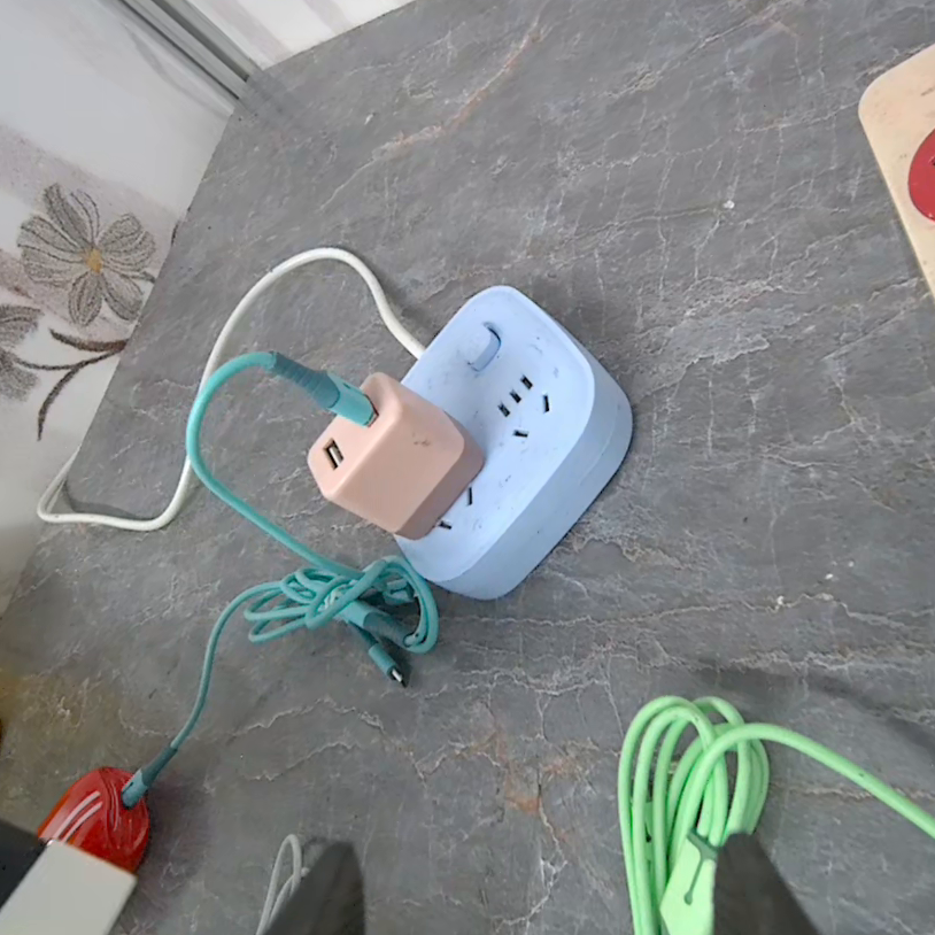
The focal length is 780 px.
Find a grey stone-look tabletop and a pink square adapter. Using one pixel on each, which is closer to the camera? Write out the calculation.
Grey stone-look tabletop: pixel (717, 140), depth ~ 31.5 cm
Pink square adapter: pixel (394, 460), depth ~ 25.6 cm
Comparison: 25.6 < 31.5
Closer to the camera: pink square adapter
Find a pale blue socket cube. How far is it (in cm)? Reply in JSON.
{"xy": [540, 448], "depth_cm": 27.0}
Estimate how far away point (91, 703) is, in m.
0.456
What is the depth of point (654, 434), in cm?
28.1
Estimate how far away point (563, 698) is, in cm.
26.3
